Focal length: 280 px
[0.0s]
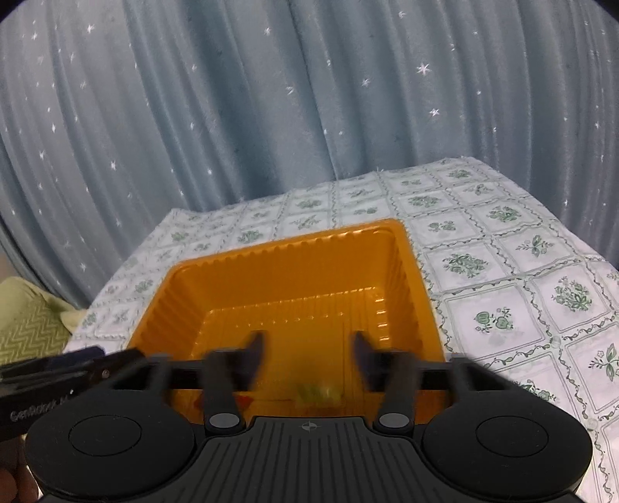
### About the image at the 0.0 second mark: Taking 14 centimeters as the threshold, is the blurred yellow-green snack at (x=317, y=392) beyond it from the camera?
yes

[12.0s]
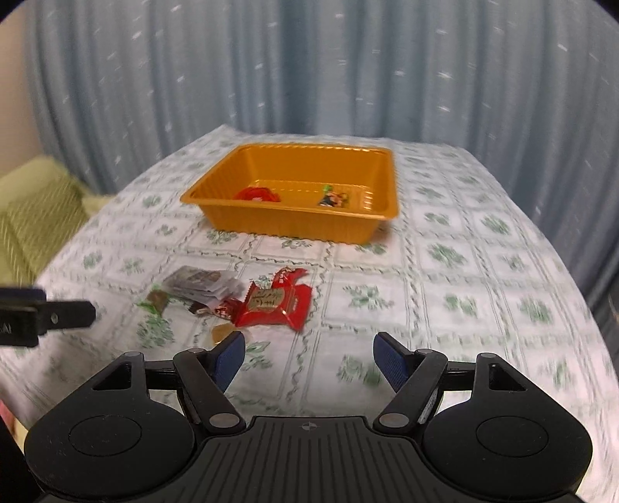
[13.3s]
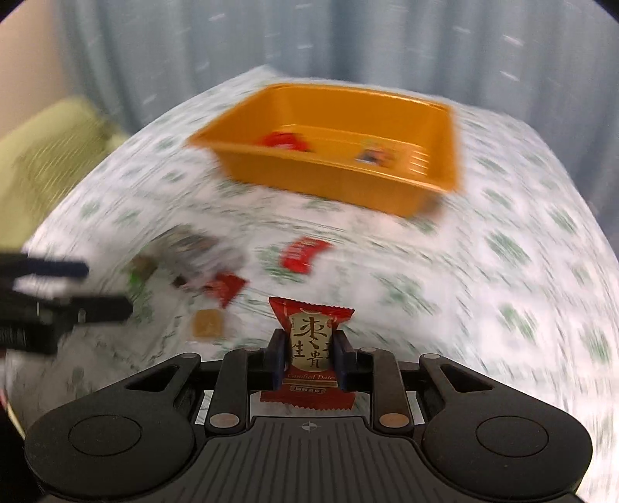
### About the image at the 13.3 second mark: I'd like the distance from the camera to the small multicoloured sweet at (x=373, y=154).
about 29.7 centimeters

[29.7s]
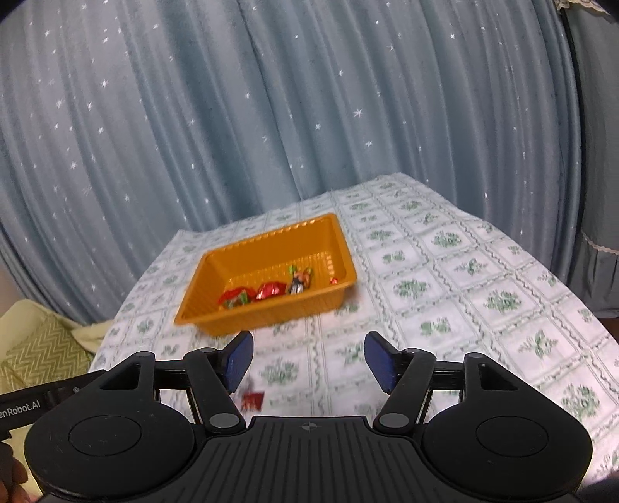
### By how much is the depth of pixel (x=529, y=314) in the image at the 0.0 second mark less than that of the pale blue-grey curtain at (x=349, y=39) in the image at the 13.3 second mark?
38.9 centimeters

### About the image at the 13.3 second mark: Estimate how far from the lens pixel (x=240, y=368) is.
about 8.0 centimeters

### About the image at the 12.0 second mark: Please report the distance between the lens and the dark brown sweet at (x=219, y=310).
about 26.6 centimeters

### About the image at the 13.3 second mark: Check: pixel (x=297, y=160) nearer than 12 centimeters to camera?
no

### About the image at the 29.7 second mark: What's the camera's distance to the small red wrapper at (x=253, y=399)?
about 31.6 centimeters

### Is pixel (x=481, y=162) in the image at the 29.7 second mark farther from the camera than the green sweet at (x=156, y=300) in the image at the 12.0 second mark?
yes

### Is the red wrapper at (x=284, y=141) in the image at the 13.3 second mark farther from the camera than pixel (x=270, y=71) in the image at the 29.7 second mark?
no

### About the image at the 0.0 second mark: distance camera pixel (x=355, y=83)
about 54.6 centimeters

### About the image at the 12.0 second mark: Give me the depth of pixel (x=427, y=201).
about 44.5 centimeters

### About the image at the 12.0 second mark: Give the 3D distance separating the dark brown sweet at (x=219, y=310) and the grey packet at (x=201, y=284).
about 3.0 centimeters

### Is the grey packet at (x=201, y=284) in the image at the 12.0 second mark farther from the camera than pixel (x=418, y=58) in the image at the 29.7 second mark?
no

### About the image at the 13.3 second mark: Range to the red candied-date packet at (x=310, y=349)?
about 12.7 centimeters

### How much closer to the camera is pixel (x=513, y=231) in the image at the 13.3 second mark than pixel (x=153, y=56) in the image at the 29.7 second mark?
37.5 centimeters

